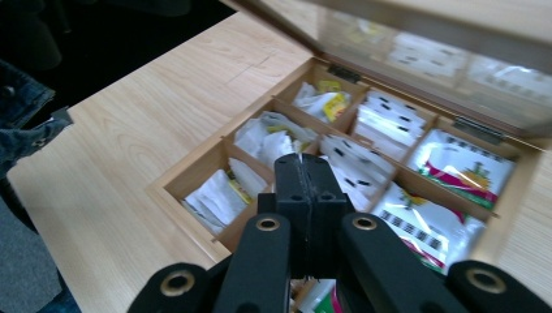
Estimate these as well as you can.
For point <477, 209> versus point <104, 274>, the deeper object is point <104, 274>.
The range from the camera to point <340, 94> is 30 centimetres.
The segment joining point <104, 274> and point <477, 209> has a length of 32 centimetres.
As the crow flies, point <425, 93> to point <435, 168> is 7 centimetres.
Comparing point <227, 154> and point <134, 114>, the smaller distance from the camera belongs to point <227, 154>.
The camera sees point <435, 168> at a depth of 23 centimetres.
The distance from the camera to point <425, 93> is 26 centimetres.
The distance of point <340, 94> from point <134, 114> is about 29 centimetres.
